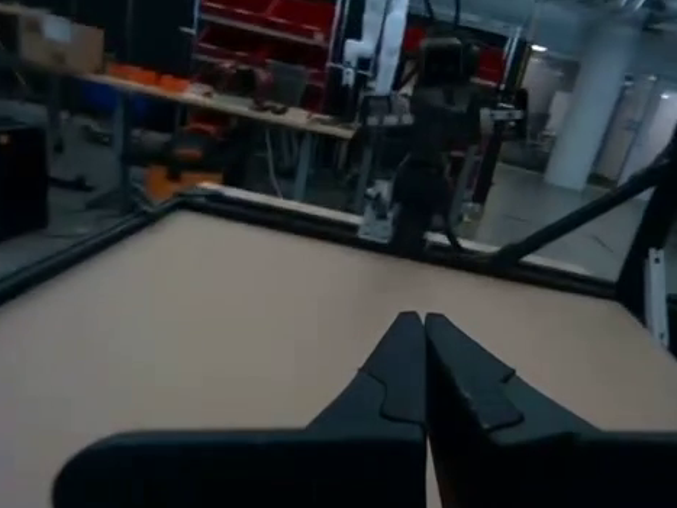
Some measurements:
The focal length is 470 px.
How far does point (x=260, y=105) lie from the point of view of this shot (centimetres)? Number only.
335.5
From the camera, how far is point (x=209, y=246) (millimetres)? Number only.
668
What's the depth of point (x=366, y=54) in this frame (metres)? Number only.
2.960
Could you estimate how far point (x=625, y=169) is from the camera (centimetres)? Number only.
432.8
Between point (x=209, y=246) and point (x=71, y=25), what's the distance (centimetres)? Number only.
320.9
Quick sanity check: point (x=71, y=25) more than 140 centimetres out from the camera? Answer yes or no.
Yes.
